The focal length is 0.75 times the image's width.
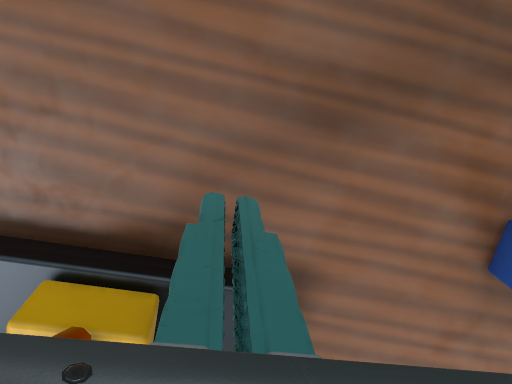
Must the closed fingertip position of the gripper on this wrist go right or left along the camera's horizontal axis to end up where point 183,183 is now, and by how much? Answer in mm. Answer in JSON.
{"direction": "left", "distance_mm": 39}

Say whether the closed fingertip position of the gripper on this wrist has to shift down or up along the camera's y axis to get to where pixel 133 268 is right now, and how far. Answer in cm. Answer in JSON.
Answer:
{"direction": "down", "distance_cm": 4.3}

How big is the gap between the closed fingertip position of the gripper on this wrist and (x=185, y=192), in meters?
0.093

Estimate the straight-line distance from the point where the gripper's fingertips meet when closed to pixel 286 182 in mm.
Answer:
97

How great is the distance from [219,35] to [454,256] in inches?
10.18

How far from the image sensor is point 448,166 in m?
0.301

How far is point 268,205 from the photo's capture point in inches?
11.79

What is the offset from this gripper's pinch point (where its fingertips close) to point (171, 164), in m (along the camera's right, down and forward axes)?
(-0.047, -0.033, 0.076)

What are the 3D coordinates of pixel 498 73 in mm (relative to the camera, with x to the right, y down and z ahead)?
(176, -86, 281)

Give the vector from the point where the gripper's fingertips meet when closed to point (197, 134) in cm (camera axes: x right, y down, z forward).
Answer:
(-2.7, -5.4, 7.1)

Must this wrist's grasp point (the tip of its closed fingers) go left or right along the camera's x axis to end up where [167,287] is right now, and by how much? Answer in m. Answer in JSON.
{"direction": "left", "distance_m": 0.049}

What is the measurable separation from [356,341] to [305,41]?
25.7cm

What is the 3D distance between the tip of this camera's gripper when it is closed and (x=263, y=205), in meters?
0.094

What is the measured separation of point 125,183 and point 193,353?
23.1cm

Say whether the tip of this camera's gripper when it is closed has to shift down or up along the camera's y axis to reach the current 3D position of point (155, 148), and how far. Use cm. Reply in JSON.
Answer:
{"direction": "up", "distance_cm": 4.4}

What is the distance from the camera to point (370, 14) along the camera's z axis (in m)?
0.262

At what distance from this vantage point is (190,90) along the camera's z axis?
0.268m

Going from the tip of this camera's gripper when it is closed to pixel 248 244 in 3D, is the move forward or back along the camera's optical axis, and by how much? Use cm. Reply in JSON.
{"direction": "back", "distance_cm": 5.8}

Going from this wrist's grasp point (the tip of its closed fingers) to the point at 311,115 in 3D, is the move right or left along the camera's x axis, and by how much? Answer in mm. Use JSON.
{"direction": "right", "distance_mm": 55}

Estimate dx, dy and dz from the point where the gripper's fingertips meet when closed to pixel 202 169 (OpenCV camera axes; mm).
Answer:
(-25, -29, 79)
